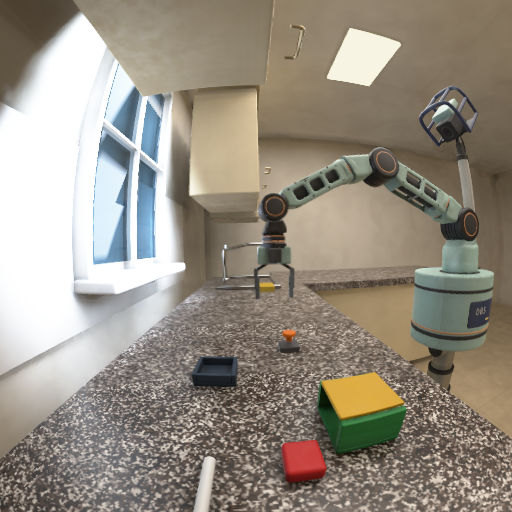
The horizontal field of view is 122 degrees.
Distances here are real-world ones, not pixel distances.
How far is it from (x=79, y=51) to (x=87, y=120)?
0.28 metres

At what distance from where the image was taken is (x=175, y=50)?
0.42 metres

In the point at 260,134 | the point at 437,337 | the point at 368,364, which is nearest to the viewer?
the point at 368,364

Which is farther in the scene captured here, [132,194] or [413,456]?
[132,194]

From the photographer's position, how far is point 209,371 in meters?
0.49

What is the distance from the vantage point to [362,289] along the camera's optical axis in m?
1.82

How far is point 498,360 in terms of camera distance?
1405 millimetres

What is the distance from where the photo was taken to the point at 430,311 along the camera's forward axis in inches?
26.14

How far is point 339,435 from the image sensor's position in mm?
238

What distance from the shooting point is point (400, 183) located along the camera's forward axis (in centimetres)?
62.3

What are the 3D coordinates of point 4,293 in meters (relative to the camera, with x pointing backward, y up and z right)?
(-0.318, -0.083, -0.557)

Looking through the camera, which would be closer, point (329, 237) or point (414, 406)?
point (414, 406)

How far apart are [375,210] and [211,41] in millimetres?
3134

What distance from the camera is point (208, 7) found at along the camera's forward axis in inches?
11.59

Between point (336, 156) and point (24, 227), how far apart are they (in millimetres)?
3316

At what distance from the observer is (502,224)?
298.0 cm

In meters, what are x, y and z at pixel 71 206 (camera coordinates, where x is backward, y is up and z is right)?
(-0.579, 0.153, -0.569)

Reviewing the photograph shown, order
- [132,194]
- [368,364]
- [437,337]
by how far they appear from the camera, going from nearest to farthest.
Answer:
[368,364] → [437,337] → [132,194]

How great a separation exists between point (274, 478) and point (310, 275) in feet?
6.74

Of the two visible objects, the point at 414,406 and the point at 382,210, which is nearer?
the point at 414,406

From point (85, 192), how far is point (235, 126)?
986mm

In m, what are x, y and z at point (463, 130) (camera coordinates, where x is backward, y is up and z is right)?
(-0.651, 0.534, 0.883)

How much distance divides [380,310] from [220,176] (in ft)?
5.40
